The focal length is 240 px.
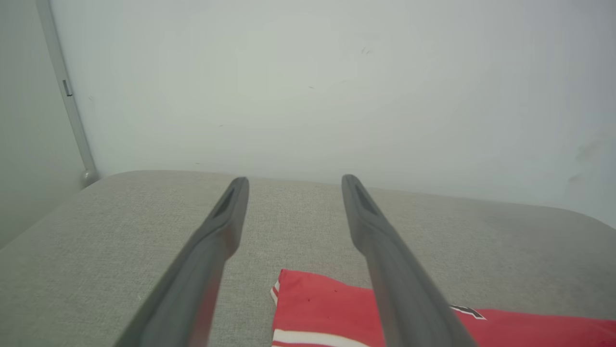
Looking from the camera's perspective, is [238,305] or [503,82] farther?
[503,82]

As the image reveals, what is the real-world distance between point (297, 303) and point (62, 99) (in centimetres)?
67.2

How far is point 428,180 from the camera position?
0.65 m

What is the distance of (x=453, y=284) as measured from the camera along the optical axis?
0.28 metres

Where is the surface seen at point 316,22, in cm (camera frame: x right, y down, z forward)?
(2.1, -29.6, 48.1)

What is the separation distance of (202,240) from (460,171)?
2.409 feet

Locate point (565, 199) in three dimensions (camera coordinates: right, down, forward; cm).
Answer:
(82.1, 10.5, 70.9)

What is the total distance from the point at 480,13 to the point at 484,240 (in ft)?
1.52

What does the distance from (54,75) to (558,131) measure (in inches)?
48.34

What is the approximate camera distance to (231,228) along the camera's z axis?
80mm

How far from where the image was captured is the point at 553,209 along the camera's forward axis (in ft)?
1.65

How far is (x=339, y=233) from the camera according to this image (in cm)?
33.6

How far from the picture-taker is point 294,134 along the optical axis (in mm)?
587

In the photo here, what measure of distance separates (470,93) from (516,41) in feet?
0.46

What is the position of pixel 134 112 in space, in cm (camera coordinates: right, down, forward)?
(-41.7, -13.1, 55.9)

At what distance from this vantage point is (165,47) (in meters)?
0.49

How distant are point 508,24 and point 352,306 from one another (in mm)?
650

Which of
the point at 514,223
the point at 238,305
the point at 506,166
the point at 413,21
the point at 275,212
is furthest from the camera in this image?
the point at 506,166

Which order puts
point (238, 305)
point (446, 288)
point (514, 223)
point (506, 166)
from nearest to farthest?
point (238, 305), point (446, 288), point (514, 223), point (506, 166)

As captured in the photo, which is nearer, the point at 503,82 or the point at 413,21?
the point at 413,21

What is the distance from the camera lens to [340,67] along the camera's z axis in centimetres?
51.9

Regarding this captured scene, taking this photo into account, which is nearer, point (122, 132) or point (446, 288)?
point (446, 288)

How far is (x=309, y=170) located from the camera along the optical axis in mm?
632
